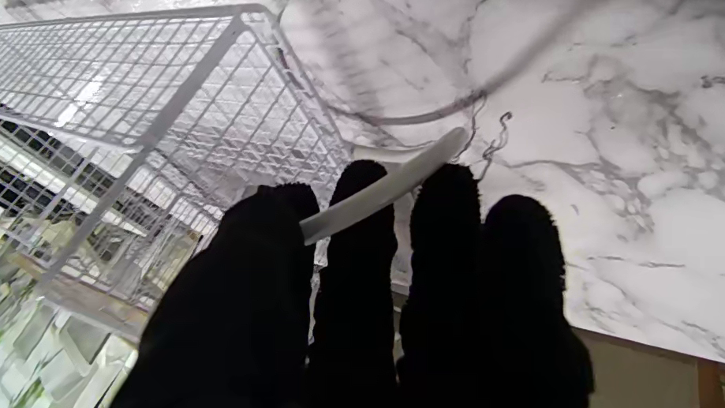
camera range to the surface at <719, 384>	52 cm.
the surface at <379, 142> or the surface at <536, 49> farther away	The surface at <379, 142>.
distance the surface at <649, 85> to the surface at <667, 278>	15 cm.
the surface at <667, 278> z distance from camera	26 cm.
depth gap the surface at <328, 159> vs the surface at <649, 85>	16 cm.
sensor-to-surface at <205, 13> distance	19 cm.
